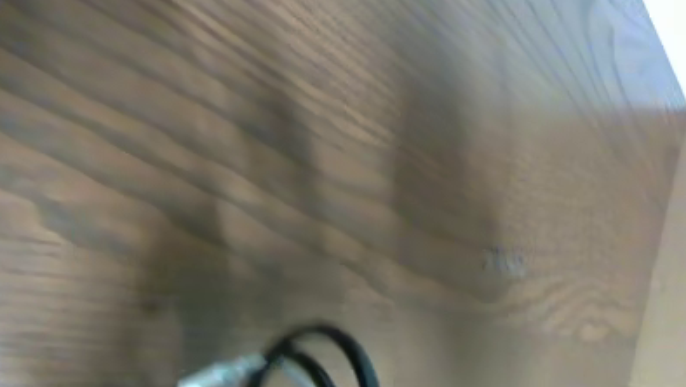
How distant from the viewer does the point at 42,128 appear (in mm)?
169

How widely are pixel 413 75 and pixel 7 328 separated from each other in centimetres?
24.0

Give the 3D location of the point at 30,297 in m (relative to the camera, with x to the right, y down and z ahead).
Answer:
(-0.100, 0.033, 0.169)

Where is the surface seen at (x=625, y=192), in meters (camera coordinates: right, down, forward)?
(0.323, 0.001, 0.684)

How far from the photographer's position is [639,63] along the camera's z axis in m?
0.66

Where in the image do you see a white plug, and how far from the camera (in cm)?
(211, 380), 23.2 cm

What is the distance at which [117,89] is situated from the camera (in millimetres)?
187

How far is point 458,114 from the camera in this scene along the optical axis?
1.208ft

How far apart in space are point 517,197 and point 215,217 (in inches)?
11.67

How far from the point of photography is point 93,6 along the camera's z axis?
0.587 feet

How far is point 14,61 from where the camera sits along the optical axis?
16.1 cm

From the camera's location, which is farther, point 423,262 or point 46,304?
point 423,262

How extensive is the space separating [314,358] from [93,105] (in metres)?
0.16

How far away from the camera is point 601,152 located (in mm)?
601

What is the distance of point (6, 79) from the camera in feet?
0.52

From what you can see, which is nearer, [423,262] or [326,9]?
[326,9]

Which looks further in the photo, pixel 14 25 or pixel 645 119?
pixel 645 119

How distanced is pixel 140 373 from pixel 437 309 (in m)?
0.22

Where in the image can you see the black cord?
(326,380)
